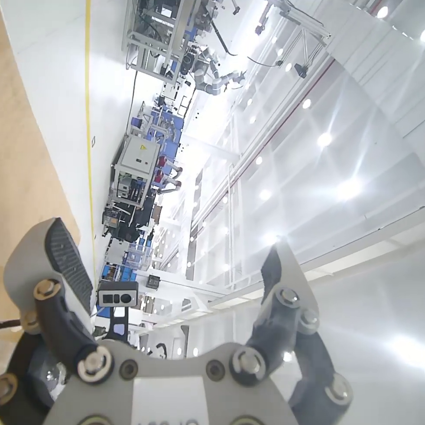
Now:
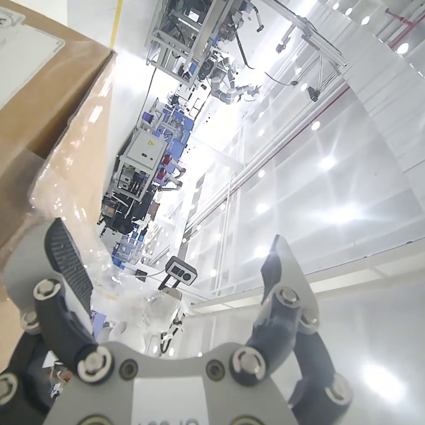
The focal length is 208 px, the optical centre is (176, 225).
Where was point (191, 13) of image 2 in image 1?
[163, 9]
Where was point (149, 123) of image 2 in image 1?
[138, 128]
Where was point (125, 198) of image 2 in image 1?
[126, 206]
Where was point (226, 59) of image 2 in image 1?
[206, 50]
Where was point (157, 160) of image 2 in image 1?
[153, 163]
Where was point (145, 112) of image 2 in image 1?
[133, 118]
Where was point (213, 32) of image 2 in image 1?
[188, 25]
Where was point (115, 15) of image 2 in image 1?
[85, 22]
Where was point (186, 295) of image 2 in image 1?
[201, 294]
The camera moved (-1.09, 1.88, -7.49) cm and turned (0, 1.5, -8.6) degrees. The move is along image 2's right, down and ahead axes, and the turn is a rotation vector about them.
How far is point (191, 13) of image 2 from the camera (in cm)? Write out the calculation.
Match in image 1: (163, 9)
Lens distortion: too large to triangulate
Depth by eye ≈ 307.0 cm
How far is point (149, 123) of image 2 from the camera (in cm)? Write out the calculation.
Match in image 1: (138, 128)
Lens distortion: small
With the camera's turn undone = (138, 128) rotated by (0, -1.5, 8.6) degrees = (147, 123)
Parallax in x = 147 − 149 = -2 px, too small to triangulate
Depth by eye ≈ 560.5 cm
